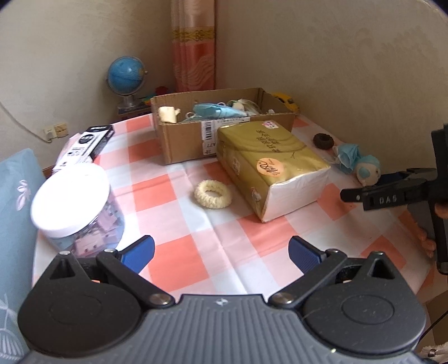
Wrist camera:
> Which is the far one, the cream scrunchie near 213,194 or the gold tissue pack near 268,165?
cream scrunchie
> the cream scrunchie near 213,194, width
I need it in cm. Round it. Leave out the unit.
5
> I'm wondering how far the white lid near 71,201 is from the cream scrunchie near 213,194. I need it in cm. Round it. Leave out the unit.
17
